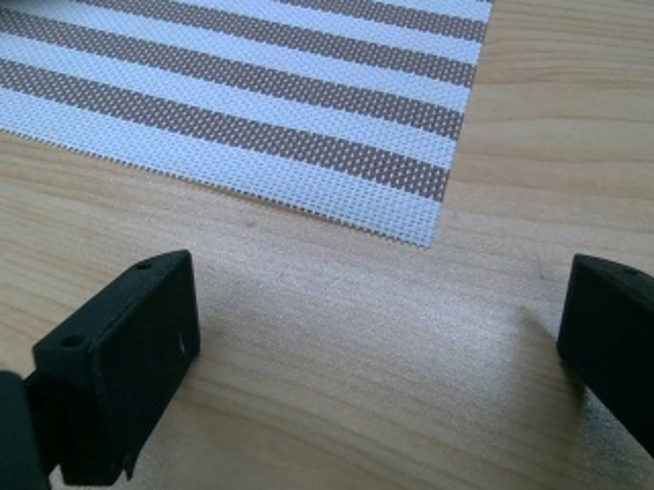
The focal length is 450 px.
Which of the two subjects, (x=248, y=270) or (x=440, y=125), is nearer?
(x=248, y=270)

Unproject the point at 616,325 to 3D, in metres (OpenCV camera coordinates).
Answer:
(0.047, 0.013, 0.071)

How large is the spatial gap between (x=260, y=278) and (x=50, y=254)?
0.178 ft

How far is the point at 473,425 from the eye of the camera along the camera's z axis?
9.2cm

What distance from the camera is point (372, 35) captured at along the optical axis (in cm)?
15.1

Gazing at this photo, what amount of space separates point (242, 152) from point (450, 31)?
85mm

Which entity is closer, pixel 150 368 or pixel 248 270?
pixel 150 368

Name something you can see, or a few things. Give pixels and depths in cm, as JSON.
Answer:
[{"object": "grey-and-white striped woven placemat", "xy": [317, 113], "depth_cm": 13.4}]

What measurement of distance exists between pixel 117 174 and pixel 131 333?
7.4 centimetres

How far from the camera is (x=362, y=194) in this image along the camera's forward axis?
119 millimetres

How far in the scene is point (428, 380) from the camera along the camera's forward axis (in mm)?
96

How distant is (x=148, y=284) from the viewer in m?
0.072

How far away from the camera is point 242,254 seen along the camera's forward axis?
11.2 cm

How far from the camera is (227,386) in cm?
9.7

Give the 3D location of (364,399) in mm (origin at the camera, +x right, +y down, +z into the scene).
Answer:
(8, 33, 95)

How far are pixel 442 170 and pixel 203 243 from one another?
0.221 ft

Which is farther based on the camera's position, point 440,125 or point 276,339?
point 440,125

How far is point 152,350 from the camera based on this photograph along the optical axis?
0.233 ft
